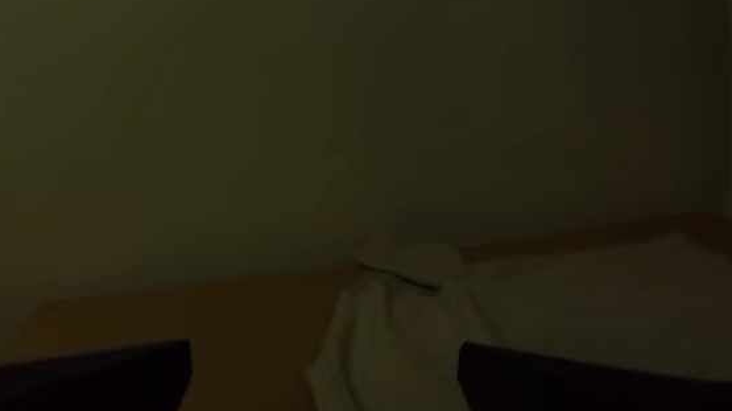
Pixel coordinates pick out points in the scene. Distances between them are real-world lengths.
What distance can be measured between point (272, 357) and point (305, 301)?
120 millimetres

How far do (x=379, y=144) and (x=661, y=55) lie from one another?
0.67 metres

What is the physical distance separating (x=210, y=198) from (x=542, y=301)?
16.27 inches

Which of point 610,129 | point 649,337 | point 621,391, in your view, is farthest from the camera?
point 610,129

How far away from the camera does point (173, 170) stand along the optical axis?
20.84 inches

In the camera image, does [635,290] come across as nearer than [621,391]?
No

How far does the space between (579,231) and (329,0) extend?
522mm

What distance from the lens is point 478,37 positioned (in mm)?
621

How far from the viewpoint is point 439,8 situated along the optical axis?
590 mm

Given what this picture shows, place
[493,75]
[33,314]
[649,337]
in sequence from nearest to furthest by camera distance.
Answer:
[649,337]
[33,314]
[493,75]

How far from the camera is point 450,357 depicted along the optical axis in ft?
1.17

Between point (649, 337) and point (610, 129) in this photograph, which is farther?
point (610, 129)

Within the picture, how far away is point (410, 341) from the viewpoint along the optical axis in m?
0.38

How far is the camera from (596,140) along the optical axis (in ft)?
2.46

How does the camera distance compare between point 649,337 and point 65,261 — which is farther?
point 65,261

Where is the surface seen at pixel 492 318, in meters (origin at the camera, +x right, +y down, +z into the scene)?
(0.125, 0.108, 0.426)

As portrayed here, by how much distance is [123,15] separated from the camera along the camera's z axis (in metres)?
0.46

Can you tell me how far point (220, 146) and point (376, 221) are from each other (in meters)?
0.24

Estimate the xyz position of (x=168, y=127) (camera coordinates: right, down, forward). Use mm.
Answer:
(-238, -99, 514)

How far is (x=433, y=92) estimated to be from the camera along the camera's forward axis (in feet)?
2.03

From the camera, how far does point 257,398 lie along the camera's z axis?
0.31 m

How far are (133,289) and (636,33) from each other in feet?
3.16

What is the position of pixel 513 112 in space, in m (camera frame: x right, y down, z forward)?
(0.230, -0.145, 0.673)
